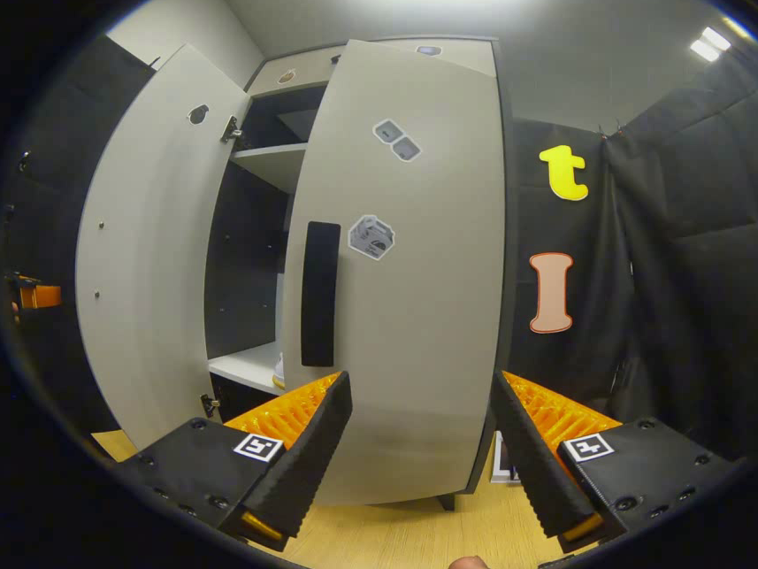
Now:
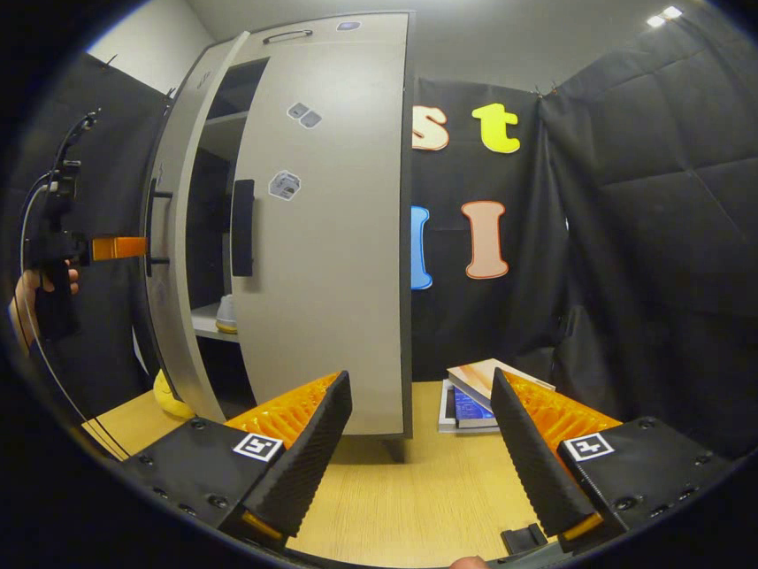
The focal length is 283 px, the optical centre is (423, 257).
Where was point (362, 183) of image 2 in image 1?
[462, 245]
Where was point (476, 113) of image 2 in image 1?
[543, 156]
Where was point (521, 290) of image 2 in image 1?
[581, 346]
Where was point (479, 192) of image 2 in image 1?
[547, 243]
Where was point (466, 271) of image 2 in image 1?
[531, 325]
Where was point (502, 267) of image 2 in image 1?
[566, 322]
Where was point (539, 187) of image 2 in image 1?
[605, 238]
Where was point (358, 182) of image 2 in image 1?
[458, 243]
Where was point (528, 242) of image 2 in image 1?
[592, 296]
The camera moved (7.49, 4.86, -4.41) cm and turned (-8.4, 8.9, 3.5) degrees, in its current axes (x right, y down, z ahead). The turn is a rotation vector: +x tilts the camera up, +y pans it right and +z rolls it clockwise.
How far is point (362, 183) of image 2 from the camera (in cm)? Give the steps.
In image 1: (462, 245)
Lens distortion: too large to triangulate
Depth ≈ 36.6 cm
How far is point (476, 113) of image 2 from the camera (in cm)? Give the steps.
In image 1: (543, 156)
Lens distortion: too large to triangulate
Depth ≈ 101.0 cm
